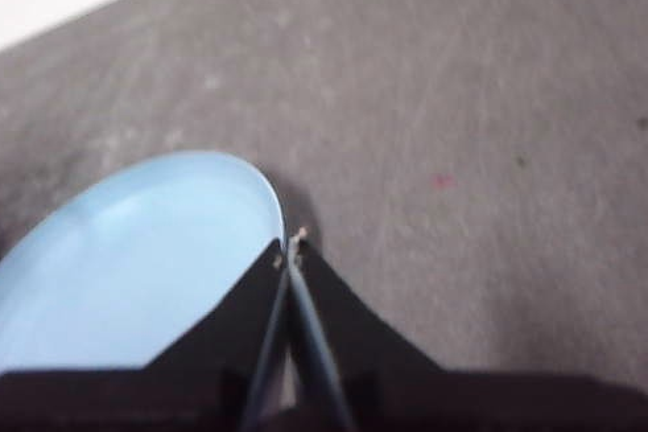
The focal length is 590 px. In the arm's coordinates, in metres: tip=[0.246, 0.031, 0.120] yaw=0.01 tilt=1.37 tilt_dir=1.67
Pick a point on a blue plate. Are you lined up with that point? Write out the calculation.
Blue plate: at (107, 287)
Spot straight below the gripper: below the image
Offset right in the image ≈ -0.157 m
Offset up in the image ≈ 0.136 m
Image right, in the arm's axes = (cos(yaw), sin(yaw)) = (cos(0.01), sin(0.01)) = (1.000, 0.010)
Image up, in the arm's axes = (-sin(yaw), cos(yaw)) = (-0.010, 1.000)
Move = offset right * image right + offset up * image up = -0.157 * (1.000, 0.010) + 0.136 * (-0.010, 1.000) = (-0.158, 0.134) m
Goal = tip + move = (0.246, 0.031) + (-0.158, 0.134) = (0.088, 0.165) m
Distance to move = sqrt((-0.158)^2 + 0.134^2) = 0.207 m
Lined up (within 0.02 m)? 0.207 >= 0.02, so no
